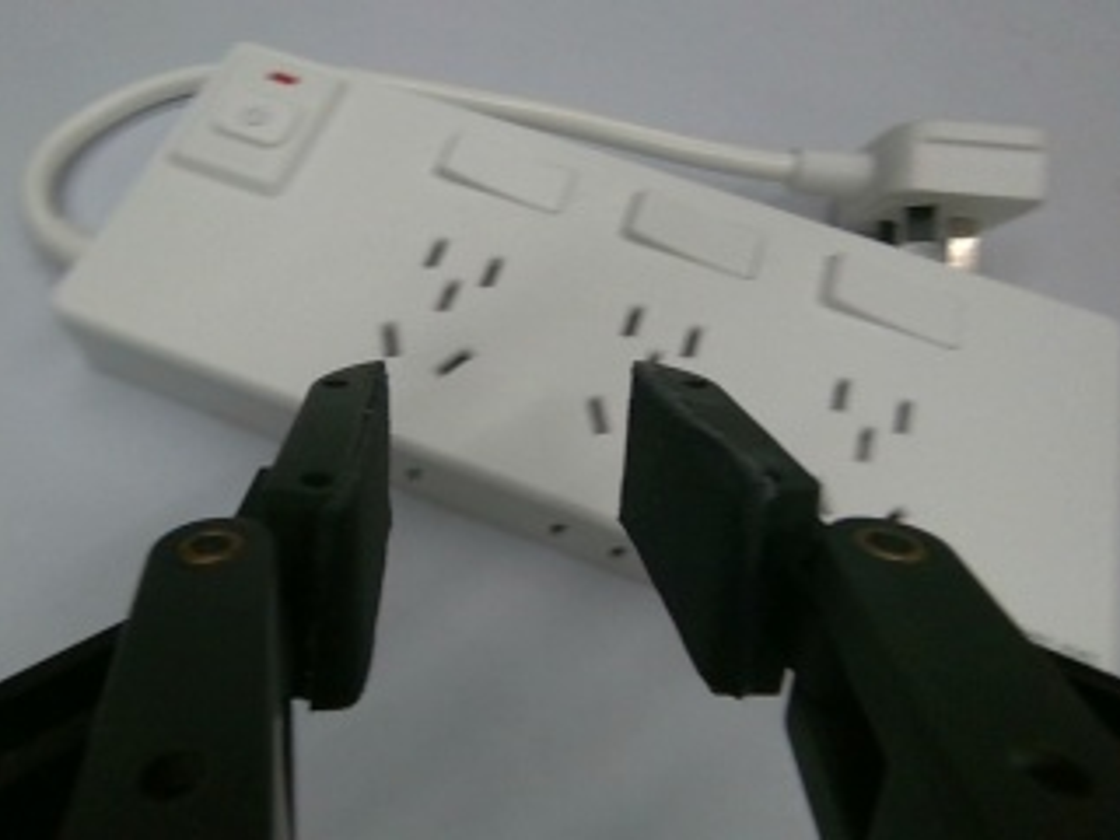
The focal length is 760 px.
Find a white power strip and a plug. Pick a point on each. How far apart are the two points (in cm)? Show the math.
White power strip: pixel (351, 225), depth ≈ 16.7 cm
Plug: pixel (957, 180), depth ≈ 16.9 cm
Difference in the image plane ≈ 13.5 cm
Depth difference = 16.9 - 16.7 = 0.2 cm
Distance = sqrt(difference in the image plane^2 + depth difference^2) = sqrt(13.5^2 + 0.2^2) = 13.5 cm
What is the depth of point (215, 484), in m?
0.17
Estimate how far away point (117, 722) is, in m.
0.05
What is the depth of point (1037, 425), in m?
0.15
